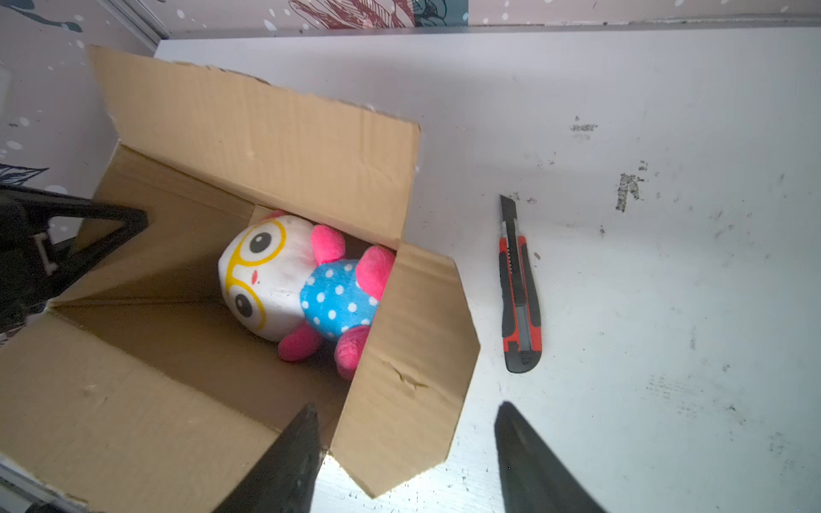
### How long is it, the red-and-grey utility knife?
18.3 cm

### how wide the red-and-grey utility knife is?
3.5 cm

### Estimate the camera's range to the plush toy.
26.7 cm

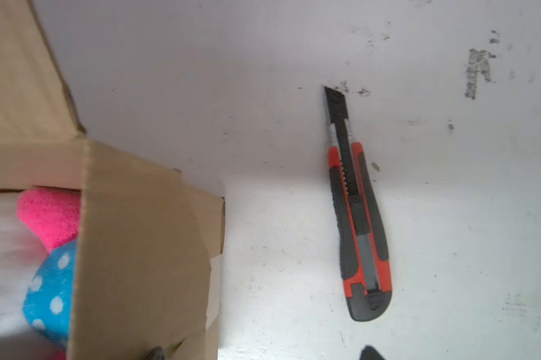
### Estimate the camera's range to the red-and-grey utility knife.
22.5 cm

